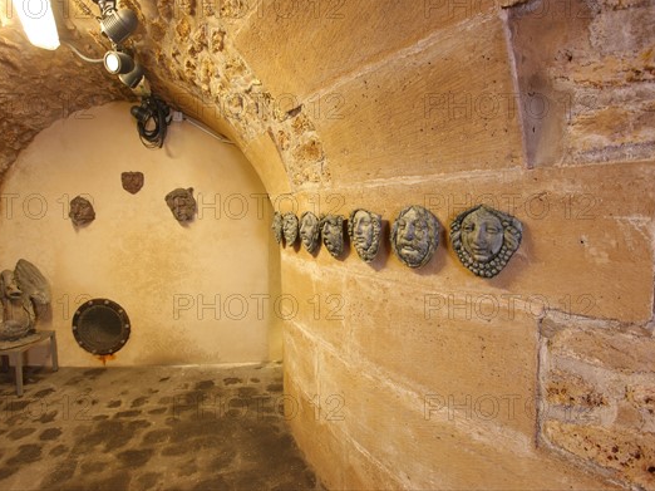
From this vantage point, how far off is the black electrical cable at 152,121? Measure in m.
3.24 meters

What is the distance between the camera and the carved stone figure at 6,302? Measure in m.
3.14 meters

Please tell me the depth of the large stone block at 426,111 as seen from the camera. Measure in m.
1.37 meters

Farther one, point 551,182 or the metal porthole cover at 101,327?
the metal porthole cover at 101,327

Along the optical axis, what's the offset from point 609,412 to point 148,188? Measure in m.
2.12 meters

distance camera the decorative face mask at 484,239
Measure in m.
1.29 meters

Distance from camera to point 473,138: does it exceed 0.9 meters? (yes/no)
yes

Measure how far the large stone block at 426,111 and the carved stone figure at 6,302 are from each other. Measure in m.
3.48 meters

